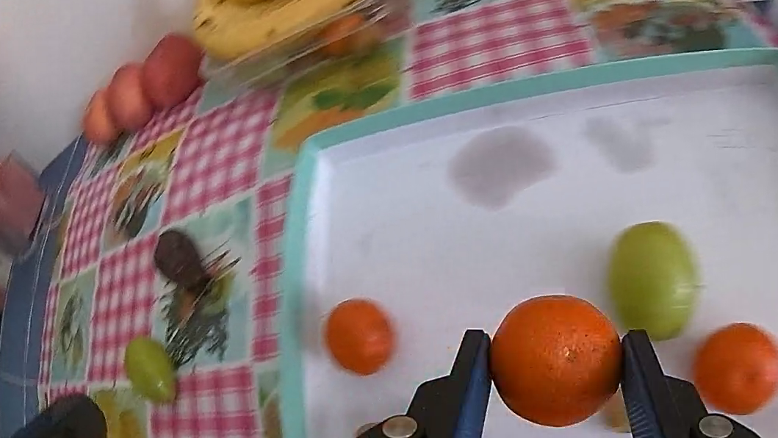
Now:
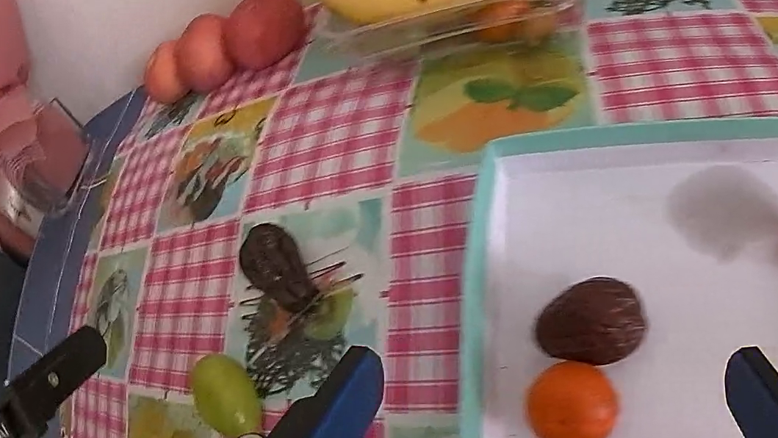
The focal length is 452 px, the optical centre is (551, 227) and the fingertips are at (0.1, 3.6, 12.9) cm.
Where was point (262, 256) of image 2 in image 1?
[169, 254]
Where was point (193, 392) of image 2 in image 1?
[130, 375]
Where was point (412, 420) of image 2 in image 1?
[270, 366]
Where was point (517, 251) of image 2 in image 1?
[335, 223]
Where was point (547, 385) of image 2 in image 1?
[335, 321]
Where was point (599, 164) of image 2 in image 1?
[398, 142]
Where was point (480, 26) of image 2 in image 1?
[320, 45]
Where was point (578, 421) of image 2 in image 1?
[359, 346]
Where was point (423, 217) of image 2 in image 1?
[277, 208]
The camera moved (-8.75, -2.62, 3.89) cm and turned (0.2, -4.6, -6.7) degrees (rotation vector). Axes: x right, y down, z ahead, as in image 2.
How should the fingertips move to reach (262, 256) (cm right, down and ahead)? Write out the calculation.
Match in image 1: (169, 254)
Lens distortion: too large to triangulate
Depth by eye ≈ 20.8 cm
Right of the camera ≈ -15.6 cm
Down from the camera ≈ 1.6 cm
From the fingertips = (right, down, depth) - fingertips = (-15.6, 1.6, 20.8) - (0.1, 3.6, 12.9) = (-15.7, -2.0, 7.9) cm
Between the fingers? no
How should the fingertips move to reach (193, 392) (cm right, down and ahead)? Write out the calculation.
Match in image 1: (130, 375)
Lens distortion: too large to triangulate
Depth by eye ≈ 17.3 cm
Right of the camera ≈ -19.1 cm
Down from the camera ≈ 8.8 cm
From the fingertips = (right, down, depth) - fingertips = (-19.1, 8.8, 17.3) - (0.1, 3.6, 12.9) = (-19.2, 5.2, 4.4) cm
Between the fingers? no
